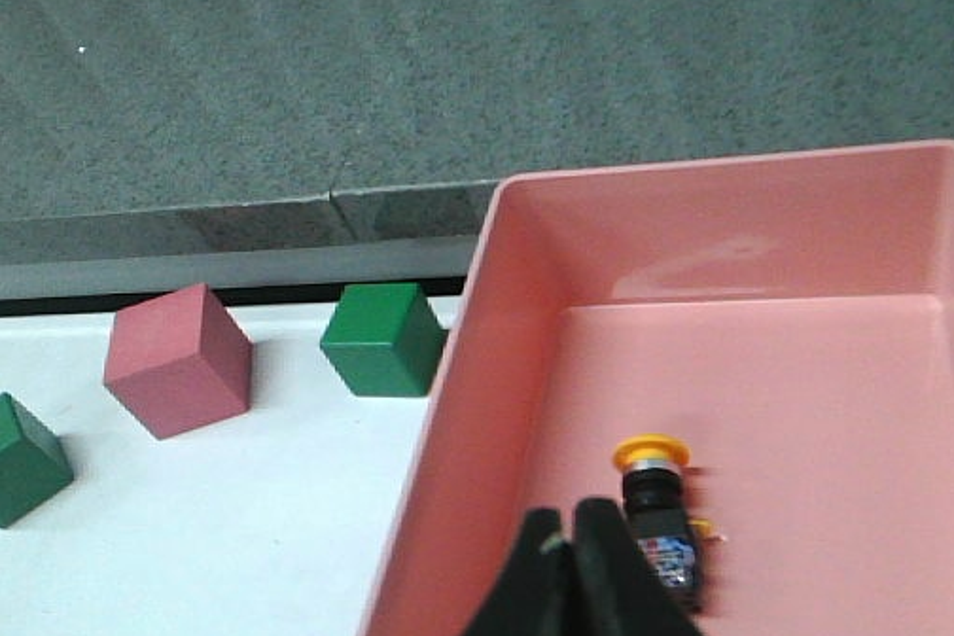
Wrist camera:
1. What's the actual width across the red cube at (178, 366)?
Approximately 0.088 meters
2. At what distance from the camera does the green cube at (17, 466) appear?
Approximately 0.544 meters
3. Find the distance between the pink bin at (788, 313) and the camera.
Approximately 0.521 meters
4. From the camera, how far is the red cube at (178, 366)?
Approximately 0.537 meters
